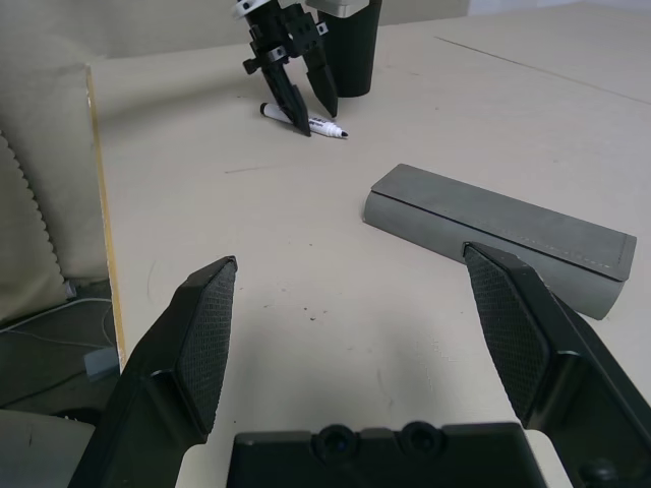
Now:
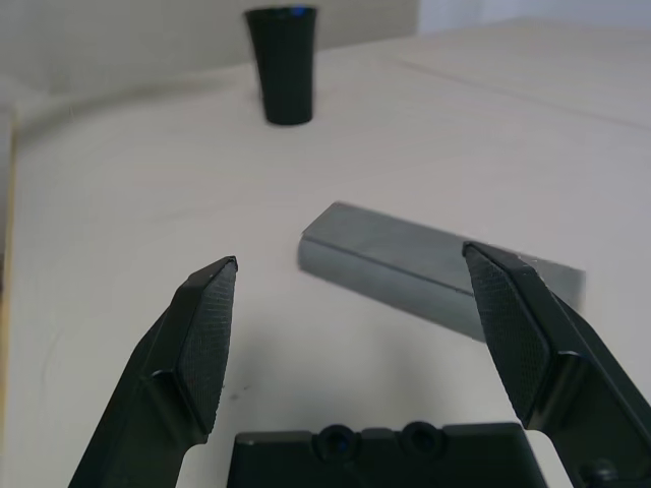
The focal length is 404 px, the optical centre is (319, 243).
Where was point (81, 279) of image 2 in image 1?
[165, 215]
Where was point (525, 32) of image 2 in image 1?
[586, 18]
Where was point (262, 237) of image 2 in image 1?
[327, 192]
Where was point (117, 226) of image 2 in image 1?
[193, 173]
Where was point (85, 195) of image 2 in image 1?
[162, 145]
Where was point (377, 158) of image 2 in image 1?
[434, 130]
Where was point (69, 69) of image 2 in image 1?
[130, 33]
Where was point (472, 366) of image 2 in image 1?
hidden
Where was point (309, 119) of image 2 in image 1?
[367, 91]
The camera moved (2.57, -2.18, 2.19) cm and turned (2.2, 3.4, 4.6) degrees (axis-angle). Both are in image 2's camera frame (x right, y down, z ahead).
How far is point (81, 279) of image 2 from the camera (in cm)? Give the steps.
In image 1: (165, 215)
Lens distortion: small
Without the rotation = (165, 215) rotated by (-2.2, -3.4, -4.6) degrees = (136, 244)
Disparity in x = 136 - 81 = 55 px
Pixels from centre = 136 - 319 = -183 px
Depth = (focal length * move right - pixels from centre * move ahead) / disparity = (404 * 2.57 - (-183) * 2.19) / 55 = (1038.28 - (-400.77)) / 55 = 1439.05 / 55 = 26.2 cm
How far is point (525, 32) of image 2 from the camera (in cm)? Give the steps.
In image 1: (586, 18)
Lens distortion: small
Without the rotation = (586, 18) rotated by (-2.2, -3.4, -4.6) degrees = (531, 27)
Disparity in x = 531 - 525 = 6 px, too small to triangulate
Depth by eye: about 86.6 cm
